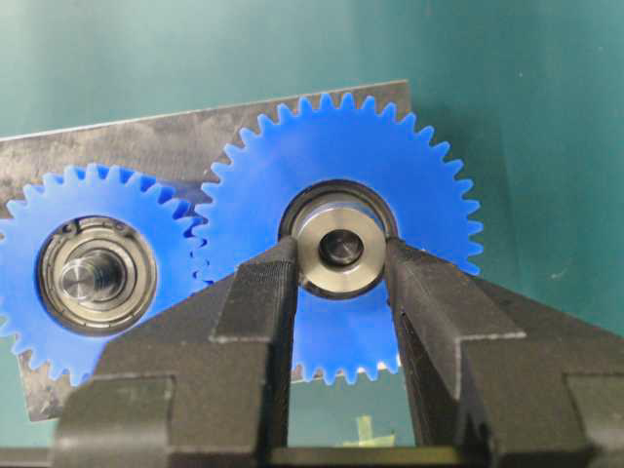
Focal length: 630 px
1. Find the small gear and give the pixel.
(98, 277)
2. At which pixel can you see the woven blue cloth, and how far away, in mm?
No woven blue cloth visible
